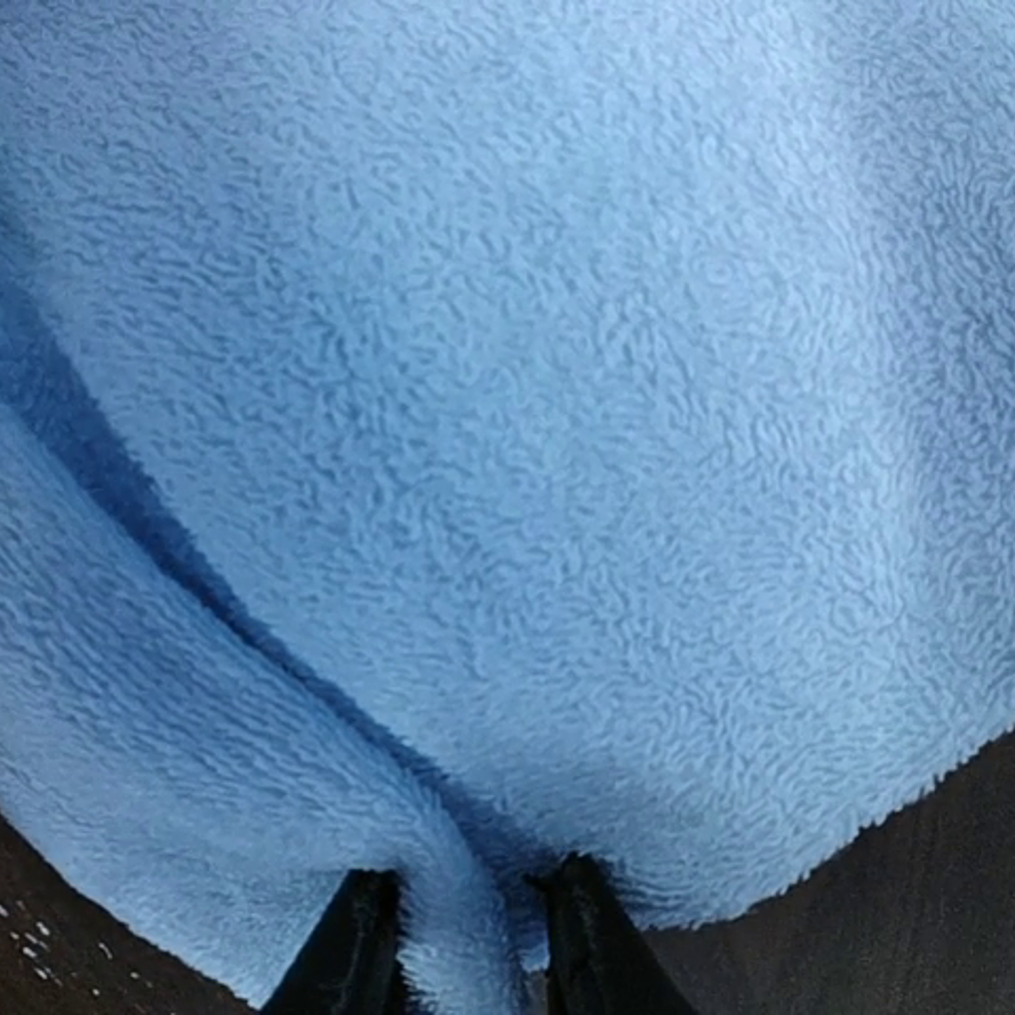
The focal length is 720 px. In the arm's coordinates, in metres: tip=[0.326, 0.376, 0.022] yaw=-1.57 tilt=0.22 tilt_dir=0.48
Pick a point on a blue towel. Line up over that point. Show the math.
Blue towel: at (451, 445)
Where the gripper would land: (476, 887)
Error right in the picture ≈ -0.002 m
Error up in the picture ≈ 0.062 m
Picture right, in the arm's axes = (cos(yaw), sin(yaw)) = (cos(-1.57), sin(-1.57)) = (0.001, -1.000)
Picture up, in the arm's axes = (-sin(yaw), cos(yaw)) = (1.000, 0.001)
Move = error right · picture right + error up · picture up = -0.002 · (0.001, -1.000) + 0.062 · (1.000, 0.001) = (0.062, 0.002) m
Goal = tip + move = (0.326, 0.376) + (0.062, 0.002) = (0.388, 0.378) m
Distance to move = √(0.062² + 0.002²) = 0.062 m
Lined up before moving (within 0.02 m)? 0.062 ≥ 0.02, so no
